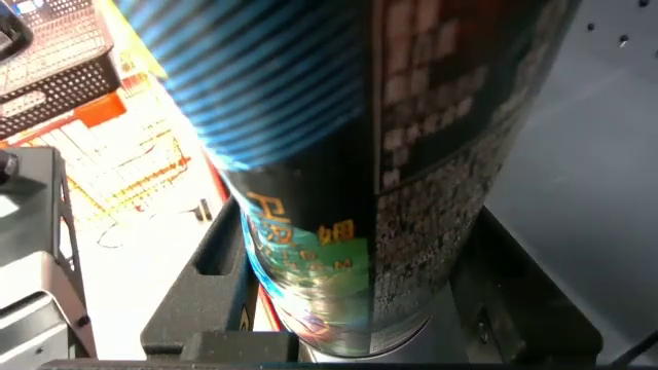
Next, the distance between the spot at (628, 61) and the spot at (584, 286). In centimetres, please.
15.6
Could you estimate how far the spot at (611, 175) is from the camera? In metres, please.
0.197
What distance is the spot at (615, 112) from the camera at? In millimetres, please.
221
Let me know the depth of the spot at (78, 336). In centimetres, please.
31.9
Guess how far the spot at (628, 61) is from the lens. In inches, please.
8.5
